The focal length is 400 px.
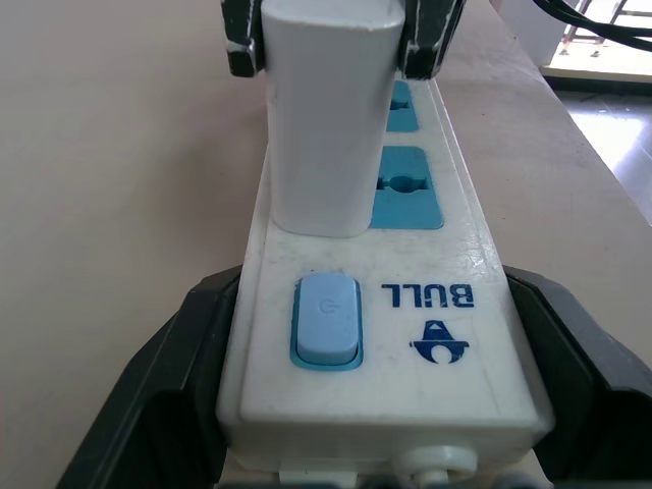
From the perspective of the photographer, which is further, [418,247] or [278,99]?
[418,247]

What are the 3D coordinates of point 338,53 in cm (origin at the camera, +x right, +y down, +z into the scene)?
(0.2, -3.1, 6.4)

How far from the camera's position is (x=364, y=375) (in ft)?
0.231

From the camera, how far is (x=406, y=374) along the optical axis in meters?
0.071

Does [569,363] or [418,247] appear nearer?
[569,363]

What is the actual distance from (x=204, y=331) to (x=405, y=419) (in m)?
0.037

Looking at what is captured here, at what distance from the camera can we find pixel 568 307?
0.242 feet

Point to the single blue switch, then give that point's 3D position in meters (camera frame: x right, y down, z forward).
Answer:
(326, 321), at (0.000, 0.014, 0.074)

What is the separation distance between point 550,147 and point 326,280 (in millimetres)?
162

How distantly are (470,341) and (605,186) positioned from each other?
0.139 meters

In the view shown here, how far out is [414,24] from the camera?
0.196ft

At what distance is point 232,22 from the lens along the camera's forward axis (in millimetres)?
64

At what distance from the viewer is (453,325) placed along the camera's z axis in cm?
7.7

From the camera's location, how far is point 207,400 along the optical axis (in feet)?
0.213

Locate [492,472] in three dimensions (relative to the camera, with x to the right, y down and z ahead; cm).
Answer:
(3.2, 4.4, 7.6)

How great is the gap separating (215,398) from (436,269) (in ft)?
0.167

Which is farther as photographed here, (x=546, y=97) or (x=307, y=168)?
(x=546, y=97)

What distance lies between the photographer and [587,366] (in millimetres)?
62
